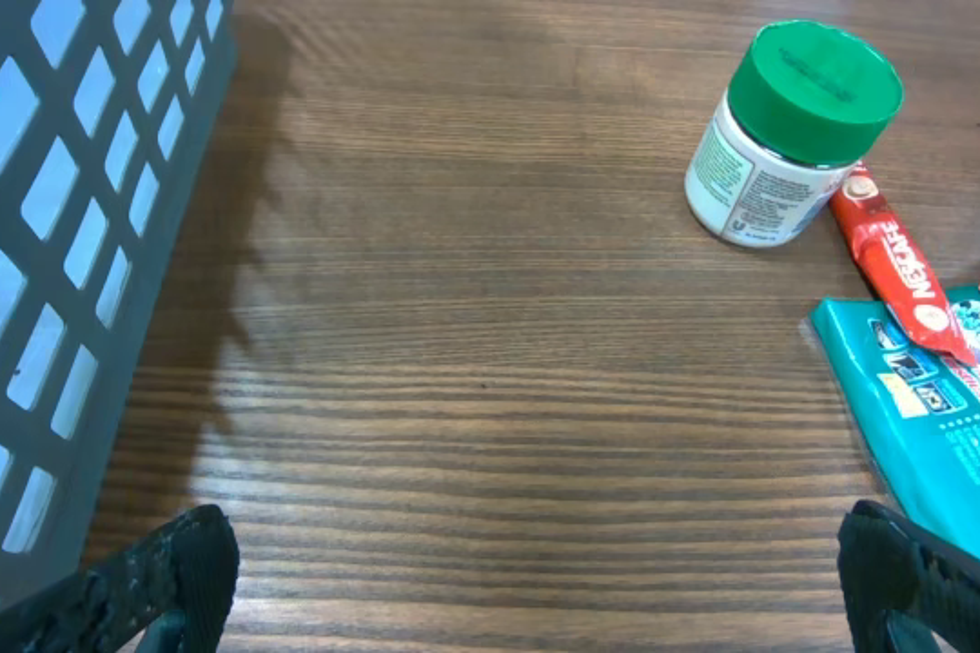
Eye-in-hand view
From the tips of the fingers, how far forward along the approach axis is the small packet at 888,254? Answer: Close to 20.3 cm.
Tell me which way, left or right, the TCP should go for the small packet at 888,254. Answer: Going by the photo, right.
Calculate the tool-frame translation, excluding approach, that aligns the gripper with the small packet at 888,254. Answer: Move the gripper 17.0 cm right and 2.2 cm down.
